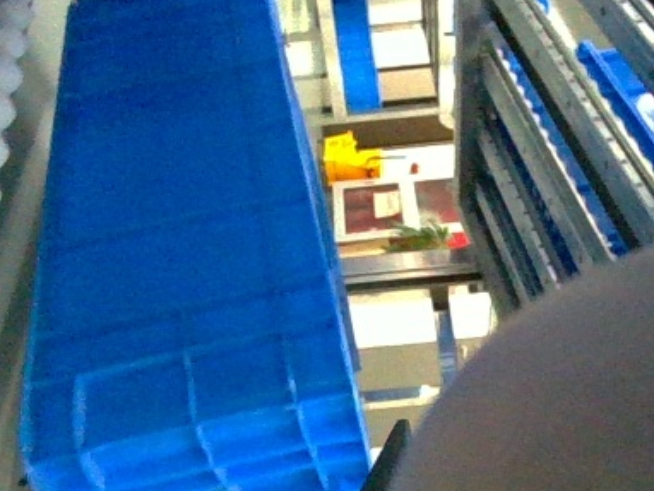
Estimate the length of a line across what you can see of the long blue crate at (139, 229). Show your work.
True span ≈ 16.3 cm
Edge pixels: (39, 245), (322, 201)
Apparent span = √((322 - 39)² + (245 - 201)²) = 286 px
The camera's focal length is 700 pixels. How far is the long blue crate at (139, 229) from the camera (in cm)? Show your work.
Distance = focal length × true span / apparent span = 700 × 16.3 / 286 = 39.9 cm
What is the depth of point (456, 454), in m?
0.077
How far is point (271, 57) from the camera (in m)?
0.507
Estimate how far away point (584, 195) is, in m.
1.086
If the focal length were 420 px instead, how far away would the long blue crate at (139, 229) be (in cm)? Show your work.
Distance = focal length × true span / apparent span = 420 × 16.3 / 286 = 23.9 cm
